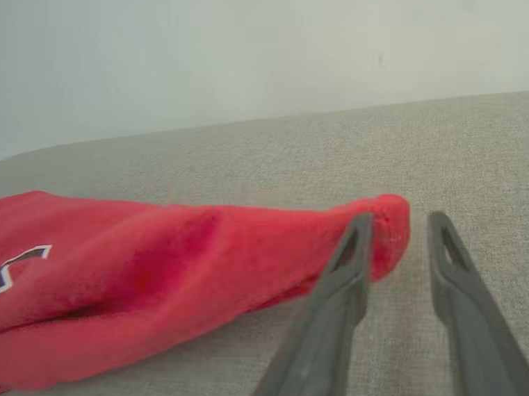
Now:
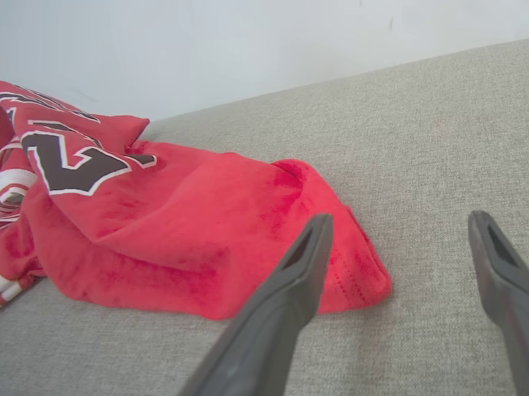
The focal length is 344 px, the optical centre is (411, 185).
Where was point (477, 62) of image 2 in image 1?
[456, 119]
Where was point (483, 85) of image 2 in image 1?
[457, 149]
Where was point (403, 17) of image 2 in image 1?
[393, 53]
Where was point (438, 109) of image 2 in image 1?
[408, 173]
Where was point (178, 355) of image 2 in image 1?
out of view
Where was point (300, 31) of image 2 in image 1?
[289, 56]
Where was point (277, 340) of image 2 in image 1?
on the gripper
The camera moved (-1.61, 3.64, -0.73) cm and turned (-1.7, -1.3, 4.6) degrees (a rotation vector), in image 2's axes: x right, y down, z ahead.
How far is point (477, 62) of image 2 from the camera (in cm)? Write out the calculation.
Same point in image 1: (456, 119)
Lens distortion: small
Without the rotation = (456, 119) rotated by (1.7, 1.3, -4.6) degrees = (458, 104)
Shift in y = 104 - 62 = 42 px
Pixels from centre = 104 - 185 = -81 px
Depth = (focal length × move down - pixels from centre × move ahead) / shift = (344 × 3.64 - (-81) × (-0.73)) / 42 = (1252.16 - 59.13) / 42 = 1193.03 / 42 = 28.4 cm
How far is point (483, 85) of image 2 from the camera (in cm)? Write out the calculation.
Same point in image 1: (457, 149)
Lens distortion: small
Without the rotation = (457, 149) rotated by (1.7, 1.3, -4.6) degrees = (462, 135)
Shift in y = 135 - 85 = 50 px
Pixels from centre = 135 - 185 = -50 px
Depth = (focal length × move down - pixels from centre × move ahead) / shift = (344 × 3.64 - (-50) × (-0.73)) / 50 = (1252.16 - 36.5) / 50 = 1215.66 / 50 = 24.3 cm
